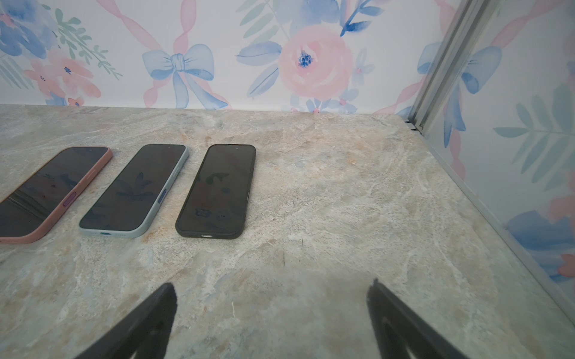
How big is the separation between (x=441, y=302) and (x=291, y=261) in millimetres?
132

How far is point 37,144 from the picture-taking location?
13.30 inches

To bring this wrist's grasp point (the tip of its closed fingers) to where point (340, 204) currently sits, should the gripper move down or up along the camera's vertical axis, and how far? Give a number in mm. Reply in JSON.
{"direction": "up", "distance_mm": 22}

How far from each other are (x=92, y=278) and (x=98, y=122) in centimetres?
32.7

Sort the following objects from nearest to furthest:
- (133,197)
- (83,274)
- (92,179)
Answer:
(83,274) < (133,197) < (92,179)

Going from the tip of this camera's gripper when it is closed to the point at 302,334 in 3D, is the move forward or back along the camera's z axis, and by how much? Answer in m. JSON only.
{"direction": "forward", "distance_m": 0.063}

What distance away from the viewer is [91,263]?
0.195 metres

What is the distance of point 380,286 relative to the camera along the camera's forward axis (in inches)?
3.35

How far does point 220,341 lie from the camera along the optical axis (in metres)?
0.154

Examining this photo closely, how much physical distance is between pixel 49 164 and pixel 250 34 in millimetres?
367

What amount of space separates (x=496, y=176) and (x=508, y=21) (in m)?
0.204

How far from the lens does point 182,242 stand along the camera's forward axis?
0.697 ft

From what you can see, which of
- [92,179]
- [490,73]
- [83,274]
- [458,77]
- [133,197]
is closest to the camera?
[83,274]

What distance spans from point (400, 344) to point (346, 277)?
11.5 centimetres

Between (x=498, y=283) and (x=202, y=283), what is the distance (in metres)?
0.271

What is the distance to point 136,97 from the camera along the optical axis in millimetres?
451

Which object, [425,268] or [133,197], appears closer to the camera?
[425,268]

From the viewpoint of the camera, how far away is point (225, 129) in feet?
1.213

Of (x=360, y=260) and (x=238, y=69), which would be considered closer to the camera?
(x=360, y=260)

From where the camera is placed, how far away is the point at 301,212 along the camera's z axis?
240 millimetres

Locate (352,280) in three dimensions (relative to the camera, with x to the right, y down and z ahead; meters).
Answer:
(0.074, 0.087, 0.186)

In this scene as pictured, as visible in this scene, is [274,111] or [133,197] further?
[274,111]

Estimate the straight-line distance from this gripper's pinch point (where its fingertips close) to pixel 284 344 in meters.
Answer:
0.089

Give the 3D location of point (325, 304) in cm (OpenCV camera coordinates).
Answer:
(4.5, 9.9, 17.2)

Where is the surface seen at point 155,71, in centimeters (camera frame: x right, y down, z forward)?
(-24.0, -21.1, 41.6)

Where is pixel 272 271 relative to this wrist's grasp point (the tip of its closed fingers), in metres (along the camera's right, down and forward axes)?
(0.001, 0.031, 0.096)

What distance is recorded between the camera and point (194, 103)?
454 mm
